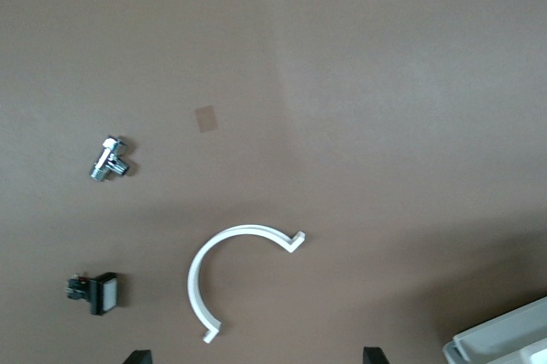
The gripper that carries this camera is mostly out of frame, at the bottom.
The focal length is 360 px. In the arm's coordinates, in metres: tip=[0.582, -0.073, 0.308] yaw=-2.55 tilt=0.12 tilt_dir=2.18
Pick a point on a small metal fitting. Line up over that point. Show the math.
Small metal fitting: at (106, 160)
Where the gripper would land: (273, 219)
Error right in the image ≈ -0.206 m
Error up in the image ≈ 0.082 m
Image right, in the arm's axes = (cos(yaw), sin(yaw)) = (cos(-2.55), sin(-2.55)) = (-0.830, -0.558)
Image up, in the arm's axes = (-sin(yaw), cos(yaw)) = (0.558, -0.830)
Move = error right * image right + error up * image up = -0.206 * (-0.830, -0.558) + 0.082 * (0.558, -0.830) = (0.217, 0.047) m
Target = tip + move = (0.582, -0.073) + (0.217, 0.047) = (0.799, -0.026) m
Distance to move = sqrt(0.217^2 + 0.047^2) = 0.222 m
Lined up already (within 0.02 m)? 0.222 >= 0.02, so no
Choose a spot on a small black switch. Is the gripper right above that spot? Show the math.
Small black switch: at (97, 293)
Where the gripper would land: (273, 219)
Error right in the image ≈ -0.229 m
Error up in the image ≈ -0.085 m
Image right, in the arm's axes = (cos(yaw), sin(yaw)) = (cos(-2.55), sin(-2.55)) = (-0.830, -0.558)
Image up, in the arm's axes = (-sin(yaw), cos(yaw)) = (0.558, -0.830)
Move = error right * image right + error up * image up = -0.229 * (-0.830, -0.558) + (-0.085) * (0.558, -0.830) = (0.143, 0.198) m
Target = tip + move = (0.582, -0.073) + (0.143, 0.198) = (0.725, 0.125) m
Distance to move = sqrt(0.143^2 + 0.198^2) = 0.244 m
Lined up (within 0.02 m)? 0.244 >= 0.02, so no
